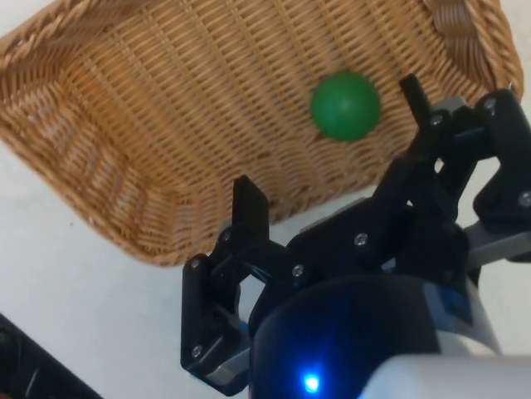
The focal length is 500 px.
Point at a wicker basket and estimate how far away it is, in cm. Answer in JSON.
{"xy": [141, 103], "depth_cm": 36.5}
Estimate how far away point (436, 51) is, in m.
0.32
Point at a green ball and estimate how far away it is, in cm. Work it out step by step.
Location: (345, 111)
Opposite edges: (311, 106), (380, 106)
Span in the image = 380 − 311 = 69 px
True span ≈ 4.3 cm
Distance = focal length × true span / span in the image = 500 × 4.3 / 69 = 31.2 cm
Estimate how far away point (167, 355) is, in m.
0.55
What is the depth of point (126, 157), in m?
0.39
